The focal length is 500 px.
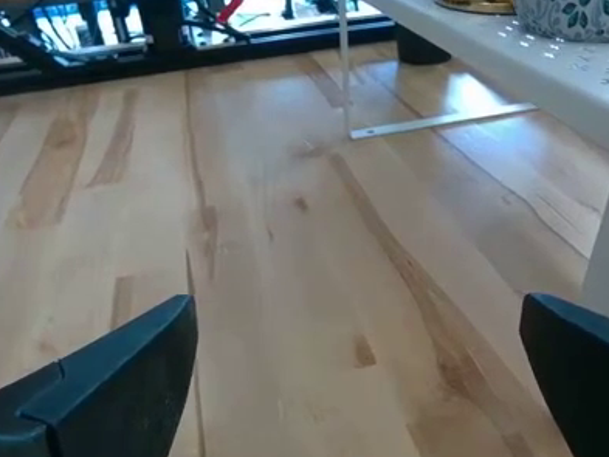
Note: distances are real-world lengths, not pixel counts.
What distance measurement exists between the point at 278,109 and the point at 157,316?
0.437 meters

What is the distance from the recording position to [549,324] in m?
0.095

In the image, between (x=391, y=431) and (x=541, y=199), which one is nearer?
(x=391, y=431)

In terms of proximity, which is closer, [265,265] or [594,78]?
[594,78]

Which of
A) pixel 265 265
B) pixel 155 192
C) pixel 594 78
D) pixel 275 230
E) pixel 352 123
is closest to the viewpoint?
pixel 594 78

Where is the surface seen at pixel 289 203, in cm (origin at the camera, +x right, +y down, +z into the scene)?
(-1.1, -1.7, 36.3)

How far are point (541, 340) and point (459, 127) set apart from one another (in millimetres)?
377

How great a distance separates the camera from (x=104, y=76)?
62.3 centimetres

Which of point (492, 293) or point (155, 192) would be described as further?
point (155, 192)

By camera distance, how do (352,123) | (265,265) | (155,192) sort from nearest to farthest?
(265,265) < (155,192) < (352,123)

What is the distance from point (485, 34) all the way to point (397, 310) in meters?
0.140

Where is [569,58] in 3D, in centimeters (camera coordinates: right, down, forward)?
(9.3, -6.0, 17.4)

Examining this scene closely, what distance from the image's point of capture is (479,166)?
38.6cm

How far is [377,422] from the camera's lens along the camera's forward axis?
215 mm

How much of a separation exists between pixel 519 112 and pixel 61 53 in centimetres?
52.7

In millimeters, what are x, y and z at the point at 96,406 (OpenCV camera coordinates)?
(-27, 24, 67)

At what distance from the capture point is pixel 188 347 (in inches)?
3.92

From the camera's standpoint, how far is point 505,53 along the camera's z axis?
0.184m

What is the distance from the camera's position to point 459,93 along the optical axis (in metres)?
0.510

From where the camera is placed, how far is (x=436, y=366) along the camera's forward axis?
23.6cm

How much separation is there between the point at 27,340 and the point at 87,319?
0.102 ft

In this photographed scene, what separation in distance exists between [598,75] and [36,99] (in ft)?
1.942

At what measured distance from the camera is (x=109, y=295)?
298 millimetres
